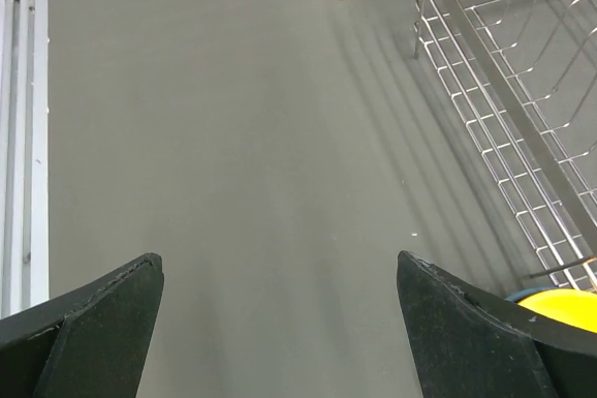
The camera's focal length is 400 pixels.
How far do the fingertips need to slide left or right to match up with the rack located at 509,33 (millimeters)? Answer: right: 236
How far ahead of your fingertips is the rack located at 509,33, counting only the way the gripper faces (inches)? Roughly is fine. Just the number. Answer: 13
